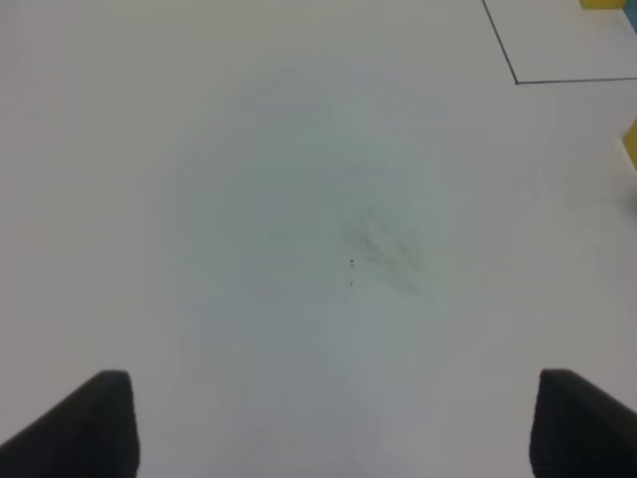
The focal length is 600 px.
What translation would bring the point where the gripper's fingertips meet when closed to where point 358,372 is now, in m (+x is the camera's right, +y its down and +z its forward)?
(0.018, 0.050, 0.250)

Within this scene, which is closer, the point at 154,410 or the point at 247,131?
the point at 154,410

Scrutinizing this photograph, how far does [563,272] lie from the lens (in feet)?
1.38

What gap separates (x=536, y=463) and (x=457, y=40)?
0.49 metres

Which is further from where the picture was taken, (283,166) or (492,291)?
(283,166)

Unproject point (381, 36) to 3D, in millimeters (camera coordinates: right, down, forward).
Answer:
(52, -188, 552)

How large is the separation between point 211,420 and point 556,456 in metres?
0.27

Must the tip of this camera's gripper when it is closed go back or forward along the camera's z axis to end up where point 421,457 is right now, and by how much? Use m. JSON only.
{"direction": "forward", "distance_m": 0.224}

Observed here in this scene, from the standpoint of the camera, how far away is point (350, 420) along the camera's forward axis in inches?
14.08

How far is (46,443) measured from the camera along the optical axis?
90 mm

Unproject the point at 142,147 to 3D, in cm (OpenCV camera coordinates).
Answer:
(-14.0, -7.3, 46.8)

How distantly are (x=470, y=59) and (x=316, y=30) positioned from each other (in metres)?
0.14

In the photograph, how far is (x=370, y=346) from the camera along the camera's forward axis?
1.260 ft

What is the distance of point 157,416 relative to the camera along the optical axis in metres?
0.35

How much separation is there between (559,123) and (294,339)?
28.9 centimetres

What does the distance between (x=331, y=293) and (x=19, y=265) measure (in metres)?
0.21

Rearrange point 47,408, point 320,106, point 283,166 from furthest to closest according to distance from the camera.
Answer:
point 320,106 > point 283,166 > point 47,408

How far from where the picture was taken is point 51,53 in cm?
52.3

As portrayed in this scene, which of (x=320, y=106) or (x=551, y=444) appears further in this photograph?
(x=320, y=106)

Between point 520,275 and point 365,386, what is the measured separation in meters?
0.14

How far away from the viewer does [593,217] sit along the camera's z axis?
0.45m

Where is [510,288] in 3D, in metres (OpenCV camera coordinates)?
(0.126, 0.031, 0.411)

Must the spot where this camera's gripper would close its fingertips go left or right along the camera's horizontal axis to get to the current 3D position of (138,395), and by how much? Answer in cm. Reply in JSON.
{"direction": "left", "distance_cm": 11.3}

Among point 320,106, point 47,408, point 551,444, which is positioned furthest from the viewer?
point 320,106

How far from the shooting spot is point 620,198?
1.501 feet

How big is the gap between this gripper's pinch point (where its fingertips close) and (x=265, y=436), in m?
0.24

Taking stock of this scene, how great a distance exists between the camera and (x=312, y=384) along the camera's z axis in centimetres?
36.9
